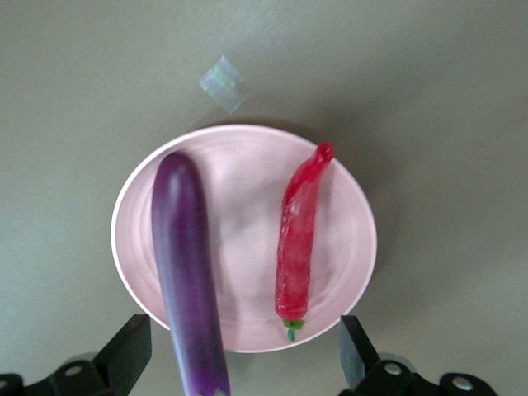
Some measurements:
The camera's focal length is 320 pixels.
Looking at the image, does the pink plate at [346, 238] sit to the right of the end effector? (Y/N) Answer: Y
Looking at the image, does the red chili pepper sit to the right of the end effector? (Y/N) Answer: Y
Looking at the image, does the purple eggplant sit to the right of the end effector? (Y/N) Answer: N
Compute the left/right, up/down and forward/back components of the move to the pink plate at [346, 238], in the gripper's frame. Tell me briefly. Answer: Go 7.1 centimetres right, 2.6 centimetres up and 8.5 centimetres forward.
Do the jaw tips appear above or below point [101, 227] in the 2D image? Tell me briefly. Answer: The jaw tips appear below point [101, 227] in the 2D image.
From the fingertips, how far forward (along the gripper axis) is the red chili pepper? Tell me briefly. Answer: The red chili pepper is 7.0 centimetres ahead.
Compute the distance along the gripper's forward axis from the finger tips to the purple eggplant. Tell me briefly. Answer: Around 5.3 centimetres forward.
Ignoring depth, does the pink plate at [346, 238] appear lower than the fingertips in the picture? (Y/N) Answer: N.
